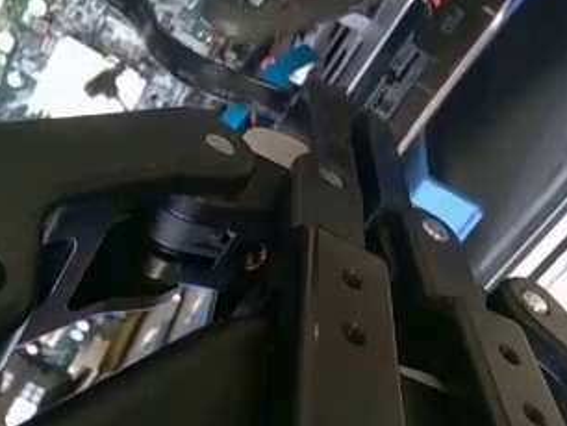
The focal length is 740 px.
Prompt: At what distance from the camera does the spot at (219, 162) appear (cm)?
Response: Depth: 11cm.

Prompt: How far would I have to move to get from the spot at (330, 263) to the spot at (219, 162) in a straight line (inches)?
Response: Straight line: 1in.

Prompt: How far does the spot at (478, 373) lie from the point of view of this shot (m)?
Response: That's 0.09m.

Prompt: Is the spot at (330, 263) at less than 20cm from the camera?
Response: yes

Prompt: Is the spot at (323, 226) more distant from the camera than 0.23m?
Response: no

